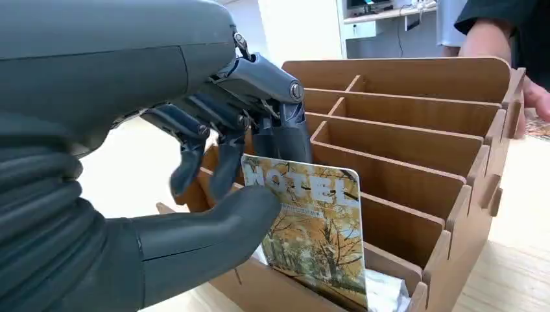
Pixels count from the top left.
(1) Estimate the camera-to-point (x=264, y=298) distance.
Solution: 16.6 centimetres
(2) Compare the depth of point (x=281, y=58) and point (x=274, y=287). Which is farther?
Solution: Point (x=281, y=58)
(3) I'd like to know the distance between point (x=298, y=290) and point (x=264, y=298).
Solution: 4.2 centimetres
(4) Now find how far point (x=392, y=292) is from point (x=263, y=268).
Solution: 6.4 centimetres
